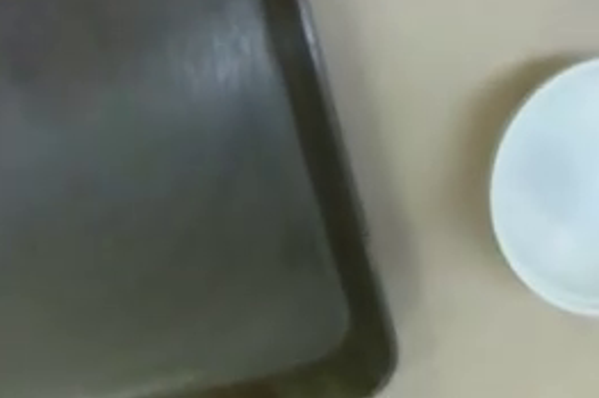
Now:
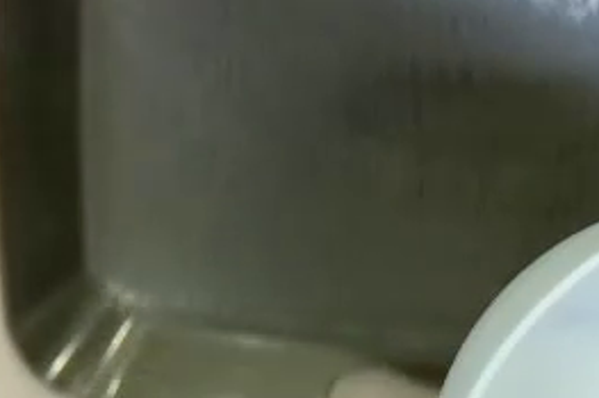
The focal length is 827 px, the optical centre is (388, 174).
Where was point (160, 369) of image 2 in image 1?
out of view
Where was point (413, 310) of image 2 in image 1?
[68, 383]
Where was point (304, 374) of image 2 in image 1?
out of view
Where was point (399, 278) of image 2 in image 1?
[51, 366]
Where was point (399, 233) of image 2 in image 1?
[38, 340]
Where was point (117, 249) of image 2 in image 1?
out of view
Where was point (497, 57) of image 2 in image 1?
[41, 224]
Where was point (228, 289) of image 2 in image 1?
out of view
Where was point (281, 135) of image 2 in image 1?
out of view
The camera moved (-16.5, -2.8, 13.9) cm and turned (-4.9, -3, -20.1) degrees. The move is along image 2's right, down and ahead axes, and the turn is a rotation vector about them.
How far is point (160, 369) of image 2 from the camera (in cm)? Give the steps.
Match in image 1: out of view, so can't triangulate
Depth by eye ≈ 24.9 cm
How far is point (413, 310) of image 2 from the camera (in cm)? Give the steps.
Match in image 1: (68, 383)
Lens distortion: too large to triangulate
Depth by eye ≈ 25.1 cm
